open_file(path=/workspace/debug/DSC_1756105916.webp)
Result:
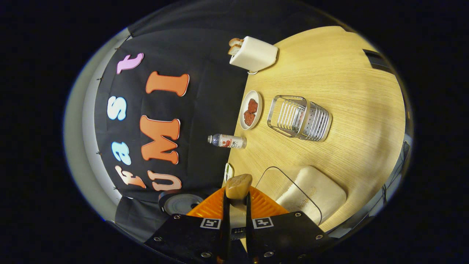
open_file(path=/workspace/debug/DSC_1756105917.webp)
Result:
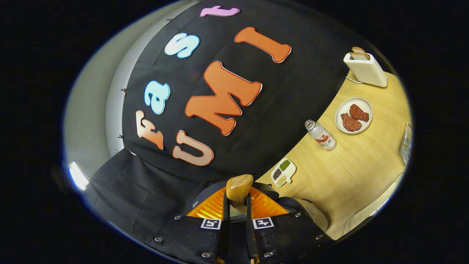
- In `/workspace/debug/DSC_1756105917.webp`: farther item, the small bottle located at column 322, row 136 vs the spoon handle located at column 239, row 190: The small bottle.
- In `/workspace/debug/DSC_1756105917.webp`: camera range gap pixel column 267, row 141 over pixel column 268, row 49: 9.4 inches.
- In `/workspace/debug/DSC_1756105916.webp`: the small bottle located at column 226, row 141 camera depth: 20.8 inches.
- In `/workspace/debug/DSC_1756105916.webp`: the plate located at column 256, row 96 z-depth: 19.4 inches.
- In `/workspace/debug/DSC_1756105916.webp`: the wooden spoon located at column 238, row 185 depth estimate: 4.2 inches.
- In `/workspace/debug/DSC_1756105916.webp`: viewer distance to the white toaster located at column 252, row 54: 13.1 inches.
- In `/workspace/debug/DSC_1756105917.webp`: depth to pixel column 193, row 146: 27.1 inches.
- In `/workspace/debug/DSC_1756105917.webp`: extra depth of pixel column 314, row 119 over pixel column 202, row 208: 19.0 inches.
